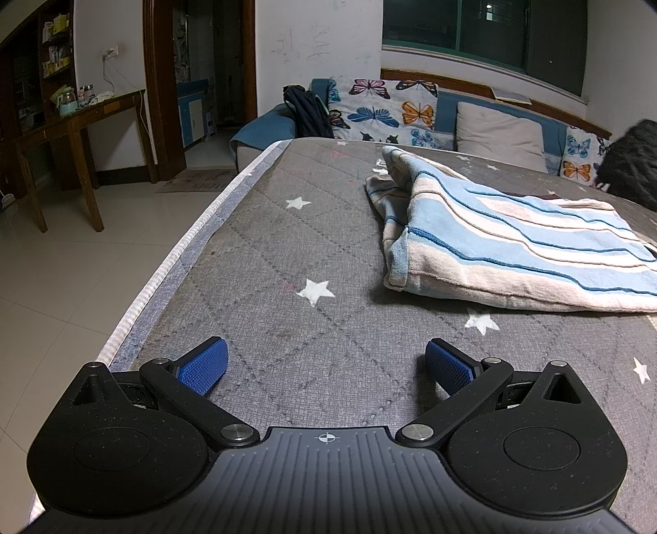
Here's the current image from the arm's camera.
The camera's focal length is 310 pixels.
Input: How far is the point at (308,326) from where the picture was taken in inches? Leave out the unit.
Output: 6.6
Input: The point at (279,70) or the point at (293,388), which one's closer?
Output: point at (293,388)
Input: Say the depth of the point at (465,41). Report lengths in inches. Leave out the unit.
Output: 70.9
